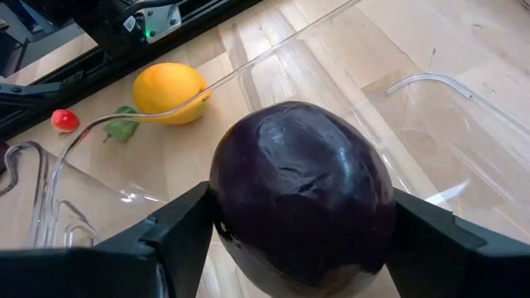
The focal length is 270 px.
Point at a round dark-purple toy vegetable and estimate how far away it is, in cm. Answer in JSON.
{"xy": [302, 194], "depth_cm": 7.4}
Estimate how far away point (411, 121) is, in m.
0.198
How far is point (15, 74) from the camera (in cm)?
50.3
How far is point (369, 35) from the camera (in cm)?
25.2
